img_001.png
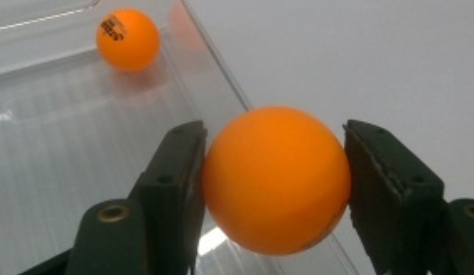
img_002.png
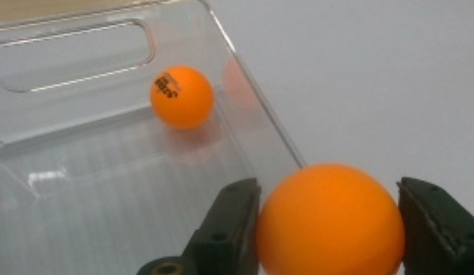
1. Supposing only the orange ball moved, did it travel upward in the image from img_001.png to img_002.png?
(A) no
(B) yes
A
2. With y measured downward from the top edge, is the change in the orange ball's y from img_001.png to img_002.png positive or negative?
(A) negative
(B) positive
B
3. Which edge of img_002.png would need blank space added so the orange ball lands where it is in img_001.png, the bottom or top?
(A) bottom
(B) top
A
